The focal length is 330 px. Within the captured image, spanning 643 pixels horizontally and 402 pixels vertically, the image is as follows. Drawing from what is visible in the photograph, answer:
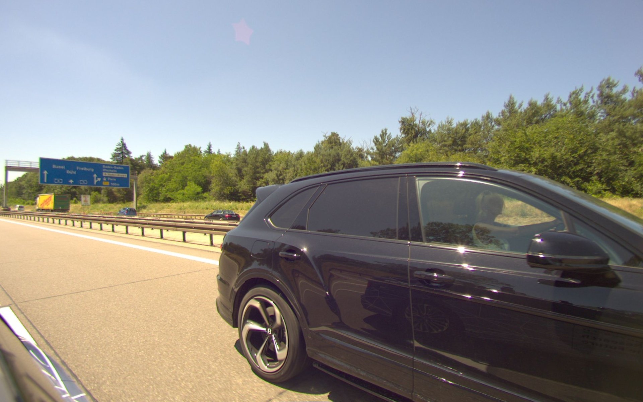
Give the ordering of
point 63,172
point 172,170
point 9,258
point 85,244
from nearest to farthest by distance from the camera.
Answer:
1. point 9,258
2. point 85,244
3. point 63,172
4. point 172,170

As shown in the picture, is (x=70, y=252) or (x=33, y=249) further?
(x=33, y=249)

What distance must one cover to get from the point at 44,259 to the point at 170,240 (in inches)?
189

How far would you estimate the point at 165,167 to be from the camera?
258 ft

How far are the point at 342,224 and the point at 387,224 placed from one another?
761mm

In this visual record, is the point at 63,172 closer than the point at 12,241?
No

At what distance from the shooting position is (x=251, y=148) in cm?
7848

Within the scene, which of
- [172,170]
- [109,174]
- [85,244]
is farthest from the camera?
[172,170]

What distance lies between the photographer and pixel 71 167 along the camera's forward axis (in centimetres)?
6084

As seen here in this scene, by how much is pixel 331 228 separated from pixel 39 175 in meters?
72.2

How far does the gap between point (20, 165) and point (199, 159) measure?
100ft

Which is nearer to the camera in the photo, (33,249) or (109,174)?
(33,249)

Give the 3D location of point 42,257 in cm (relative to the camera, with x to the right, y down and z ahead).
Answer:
(-761, 157, 928)

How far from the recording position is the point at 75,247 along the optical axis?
1145 centimetres

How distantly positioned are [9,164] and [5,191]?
4296 millimetres

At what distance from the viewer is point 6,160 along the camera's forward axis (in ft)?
178

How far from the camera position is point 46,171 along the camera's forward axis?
58.1 meters

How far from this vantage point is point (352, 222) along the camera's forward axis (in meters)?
3.62

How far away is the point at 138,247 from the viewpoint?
11.2 meters

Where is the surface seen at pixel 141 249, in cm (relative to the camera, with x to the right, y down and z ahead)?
(-570, 157, 1086)

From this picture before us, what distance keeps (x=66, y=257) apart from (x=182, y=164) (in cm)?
7400

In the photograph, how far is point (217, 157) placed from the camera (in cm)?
7681

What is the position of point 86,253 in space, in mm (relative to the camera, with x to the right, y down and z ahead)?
(-6837, 1557, 9925)
